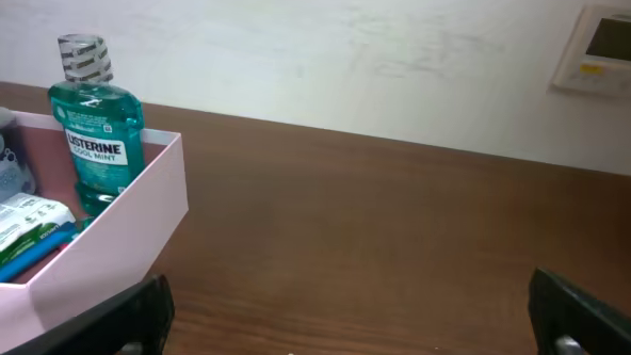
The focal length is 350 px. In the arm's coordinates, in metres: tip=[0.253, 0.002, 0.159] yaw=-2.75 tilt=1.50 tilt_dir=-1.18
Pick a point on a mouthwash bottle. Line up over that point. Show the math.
Mouthwash bottle: at (96, 109)
Going straight down, the gripper lands: below the picture
Offset right in the picture ≈ -0.197 m
Offset up in the picture ≈ 0.201 m
Picture right, in the arm's axes = (cos(yaw), sin(yaw)) = (cos(-2.75), sin(-2.75)) = (-0.924, -0.382)
Picture up, in the arm's axes = (-sin(yaw), cos(yaw)) = (0.382, -0.924)
Move = offset right × picture right + offset up × picture up = -0.197 × (-0.924, -0.382) + 0.201 × (0.382, -0.924) = (0.259, -0.110) m
New position = tip + move = (0.253, 0.002) + (0.259, -0.110) = (0.512, -0.108) m
Distance to move = √(0.259² + (-0.110)²) = 0.281 m
Lined up to begin with (within 0.02 m)? 0.281 ≥ 0.02, so no
